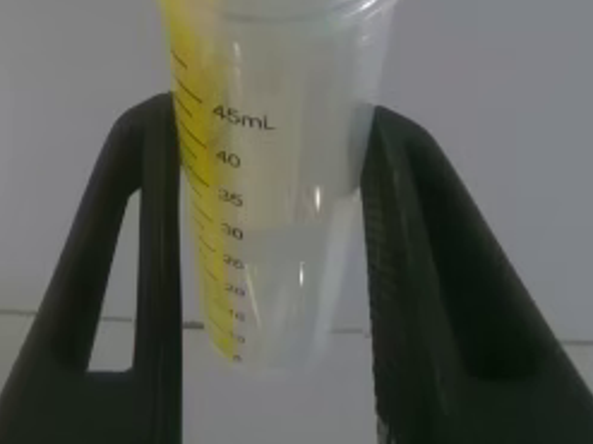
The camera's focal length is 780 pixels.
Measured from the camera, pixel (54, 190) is 35.7 centimeters away.
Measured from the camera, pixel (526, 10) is 31.3 centimeters away.
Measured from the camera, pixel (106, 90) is 32.5 centimeters away.
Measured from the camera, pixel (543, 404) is 8.0 centimeters away.
